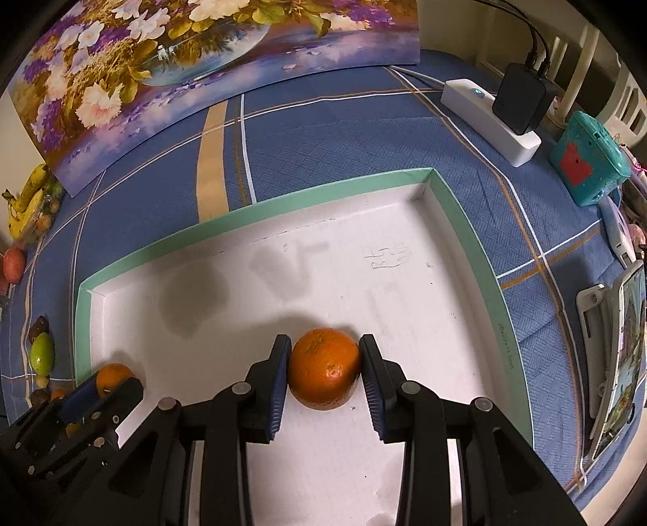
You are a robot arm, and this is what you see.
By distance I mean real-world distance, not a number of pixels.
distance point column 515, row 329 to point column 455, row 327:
4.8 cm
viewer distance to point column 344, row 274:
14.4 cm
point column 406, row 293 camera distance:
13.7 cm
